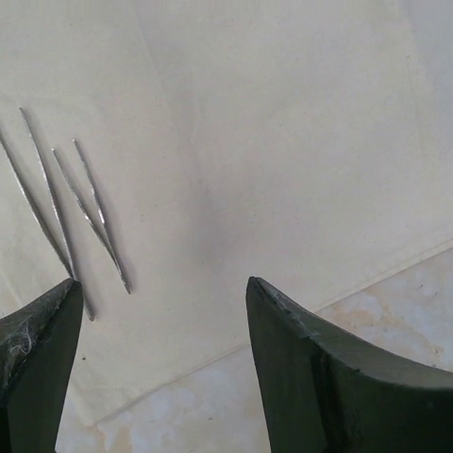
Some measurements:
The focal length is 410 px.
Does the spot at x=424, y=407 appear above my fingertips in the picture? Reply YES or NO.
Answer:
NO
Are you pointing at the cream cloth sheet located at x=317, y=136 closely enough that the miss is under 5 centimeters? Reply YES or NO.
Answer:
NO
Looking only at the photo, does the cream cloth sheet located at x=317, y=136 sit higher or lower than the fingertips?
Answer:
higher
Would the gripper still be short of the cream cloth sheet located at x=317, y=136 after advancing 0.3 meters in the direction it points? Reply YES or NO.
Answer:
NO
